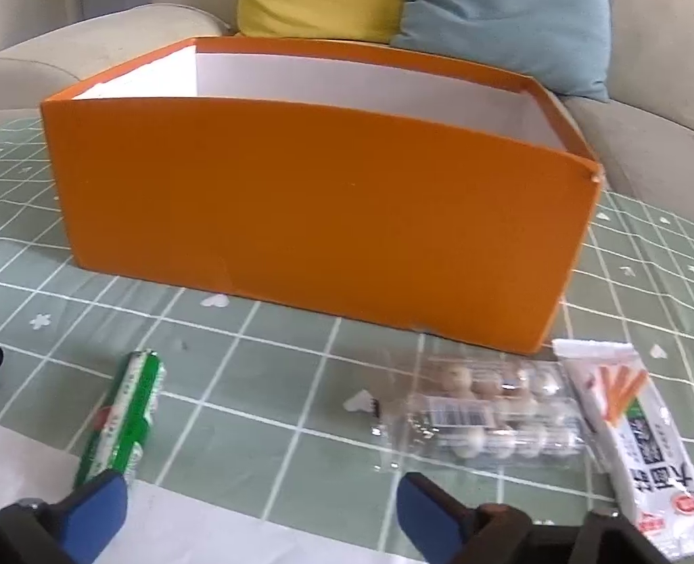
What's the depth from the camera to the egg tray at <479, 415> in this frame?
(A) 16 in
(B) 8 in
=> B
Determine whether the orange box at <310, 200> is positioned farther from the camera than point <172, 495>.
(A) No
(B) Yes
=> B
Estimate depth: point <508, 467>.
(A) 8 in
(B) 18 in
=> A
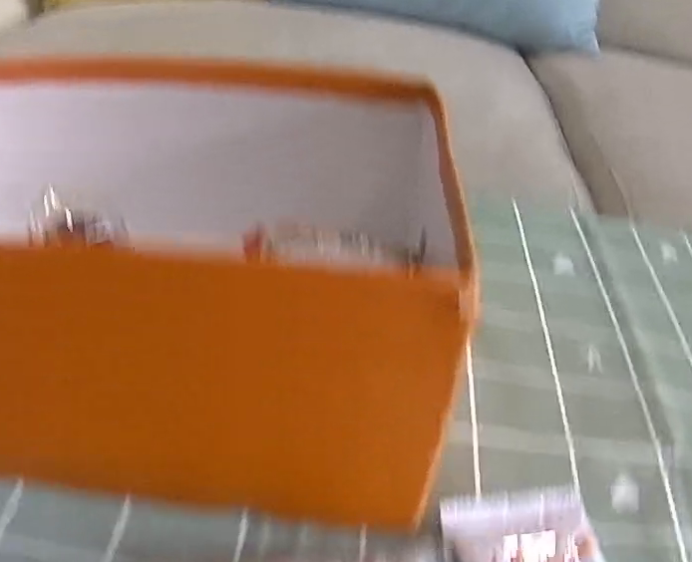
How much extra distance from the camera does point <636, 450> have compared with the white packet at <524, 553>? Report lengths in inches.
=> 3 in
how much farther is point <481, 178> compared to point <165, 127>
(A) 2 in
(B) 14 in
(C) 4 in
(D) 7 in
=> D
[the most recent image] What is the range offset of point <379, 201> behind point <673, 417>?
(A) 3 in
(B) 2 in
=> A
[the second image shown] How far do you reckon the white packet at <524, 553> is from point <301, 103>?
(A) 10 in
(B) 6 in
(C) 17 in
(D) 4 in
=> A
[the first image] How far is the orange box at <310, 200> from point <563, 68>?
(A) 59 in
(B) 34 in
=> B
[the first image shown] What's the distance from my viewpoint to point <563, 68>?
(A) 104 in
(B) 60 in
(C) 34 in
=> C
